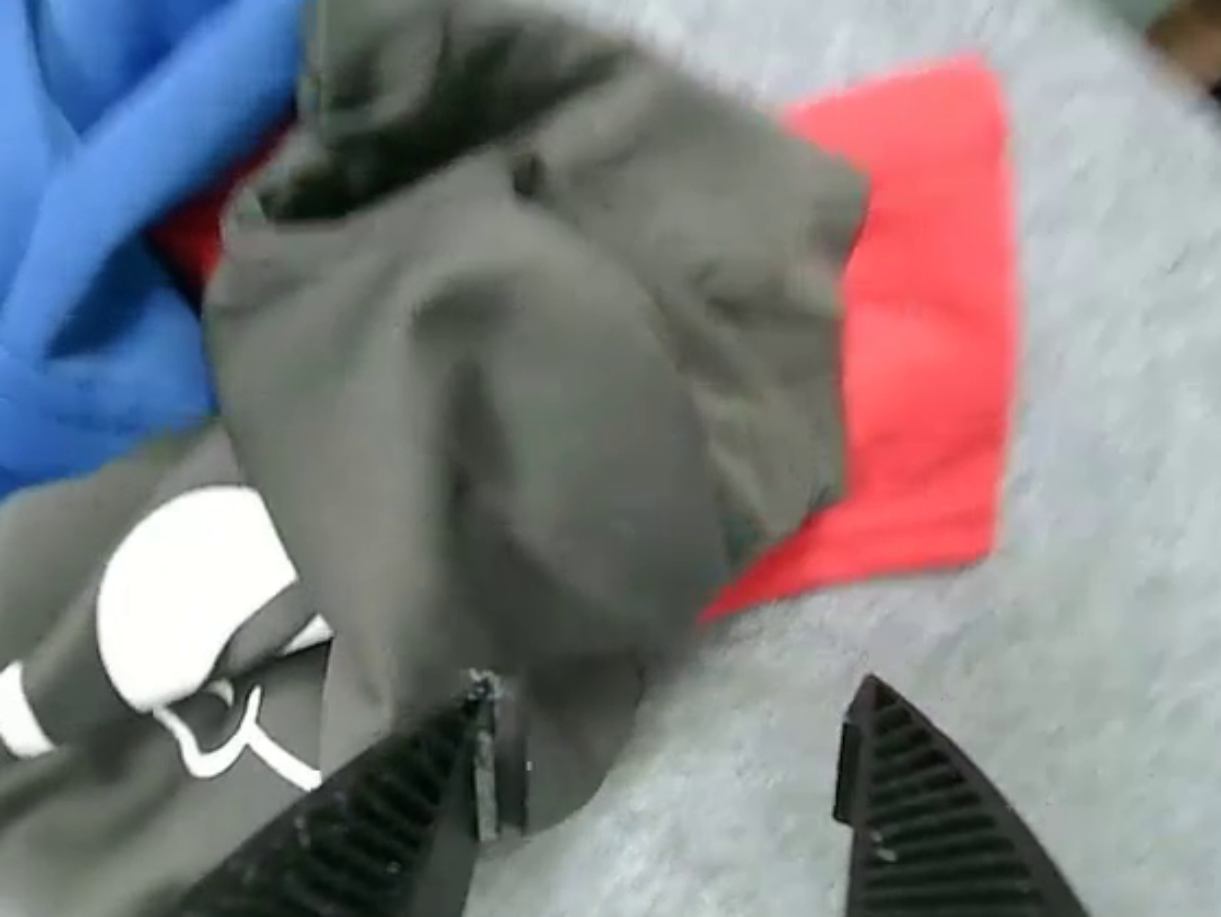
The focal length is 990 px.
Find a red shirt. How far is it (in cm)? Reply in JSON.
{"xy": [920, 353], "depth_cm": 22.4}
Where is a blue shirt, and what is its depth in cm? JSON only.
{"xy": [22, 219], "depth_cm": 15.5}
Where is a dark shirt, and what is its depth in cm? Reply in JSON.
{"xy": [528, 373], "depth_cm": 14.7}
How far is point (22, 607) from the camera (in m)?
0.140
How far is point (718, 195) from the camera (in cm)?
19.1
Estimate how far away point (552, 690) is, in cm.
17.4
